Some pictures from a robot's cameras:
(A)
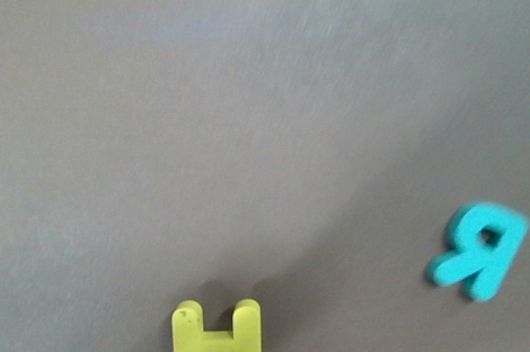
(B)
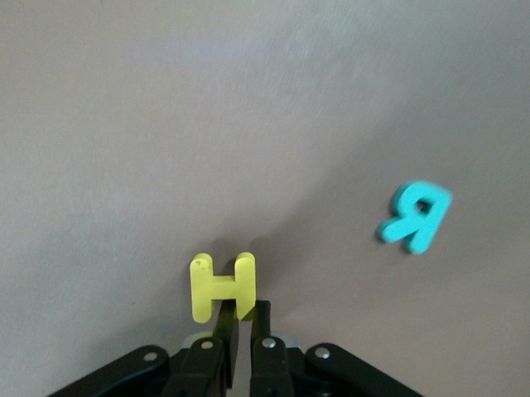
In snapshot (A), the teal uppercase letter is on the right.
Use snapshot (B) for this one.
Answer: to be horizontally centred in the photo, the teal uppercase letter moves left.
